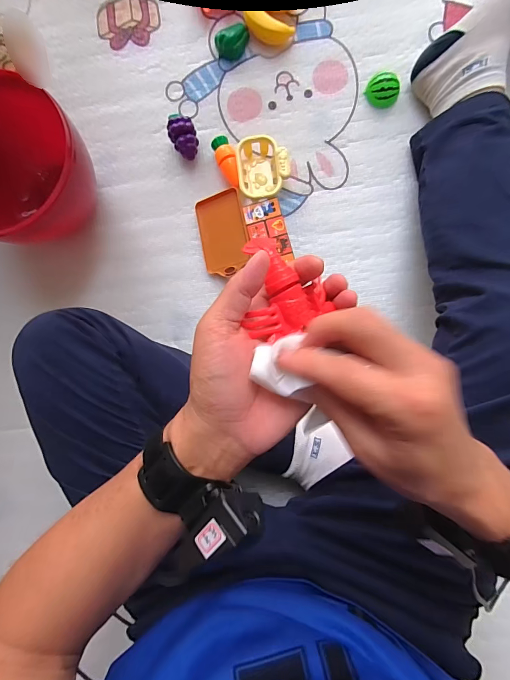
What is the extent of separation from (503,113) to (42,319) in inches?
24.77

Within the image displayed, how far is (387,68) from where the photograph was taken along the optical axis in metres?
0.557

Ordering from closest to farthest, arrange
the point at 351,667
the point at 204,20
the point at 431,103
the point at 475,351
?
the point at 351,667
the point at 475,351
the point at 431,103
the point at 204,20

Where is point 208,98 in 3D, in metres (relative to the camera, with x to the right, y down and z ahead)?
(-0.075, -0.391, 0.573)

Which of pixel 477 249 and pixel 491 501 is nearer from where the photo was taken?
pixel 491 501

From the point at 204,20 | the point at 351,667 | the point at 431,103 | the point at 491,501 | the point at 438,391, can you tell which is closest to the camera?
the point at 438,391

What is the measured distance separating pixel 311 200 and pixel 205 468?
462 mm

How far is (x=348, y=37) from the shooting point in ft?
1.841

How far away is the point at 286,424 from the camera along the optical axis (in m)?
0.251

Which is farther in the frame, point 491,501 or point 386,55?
point 386,55

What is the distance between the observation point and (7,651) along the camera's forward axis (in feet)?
0.784

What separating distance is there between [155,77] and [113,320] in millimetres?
429

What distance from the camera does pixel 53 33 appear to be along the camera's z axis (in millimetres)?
596

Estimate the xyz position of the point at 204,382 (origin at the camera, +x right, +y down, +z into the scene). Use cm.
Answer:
(-3.2, 2.7, 22.8)

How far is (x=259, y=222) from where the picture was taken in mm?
535

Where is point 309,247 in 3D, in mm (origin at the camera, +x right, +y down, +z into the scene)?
(85, -146, 558)

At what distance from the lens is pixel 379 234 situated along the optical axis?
0.552 meters

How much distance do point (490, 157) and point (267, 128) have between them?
0.322 meters

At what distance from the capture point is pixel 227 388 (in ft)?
0.746

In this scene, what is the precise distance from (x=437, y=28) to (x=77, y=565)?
82.1 centimetres

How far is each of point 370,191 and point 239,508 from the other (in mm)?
511

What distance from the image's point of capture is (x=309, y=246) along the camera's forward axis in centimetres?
55.8

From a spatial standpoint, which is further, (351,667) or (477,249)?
(477,249)
